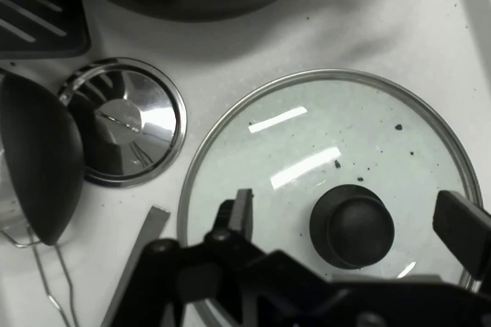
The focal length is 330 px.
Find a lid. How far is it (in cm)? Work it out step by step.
Location: (120, 96)
Edge pixels: (108, 59), (147, 180)
Size in pixels = sqrt((147 - 108)^2 + (180 - 59)^2) = 127 px
Actual size ≈ 10.4 cm
Depth = focal length * actual size / size in pixels = 330 * 10.4 / 127 = 27.0 cm
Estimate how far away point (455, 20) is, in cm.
31.1
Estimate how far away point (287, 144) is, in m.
0.289
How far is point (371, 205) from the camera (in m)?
0.237
